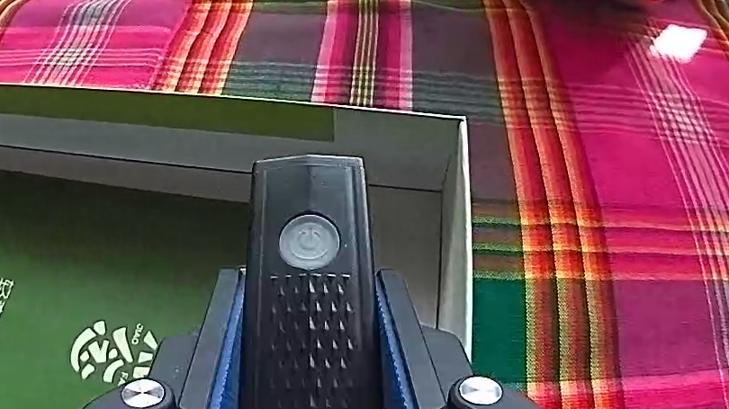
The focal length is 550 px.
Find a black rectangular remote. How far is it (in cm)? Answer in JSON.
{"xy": [309, 314], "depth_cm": 10.6}
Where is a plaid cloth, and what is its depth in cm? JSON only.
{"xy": [689, 244], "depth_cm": 15.8}
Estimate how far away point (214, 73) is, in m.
0.23
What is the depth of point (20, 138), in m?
0.19
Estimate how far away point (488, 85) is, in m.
0.21
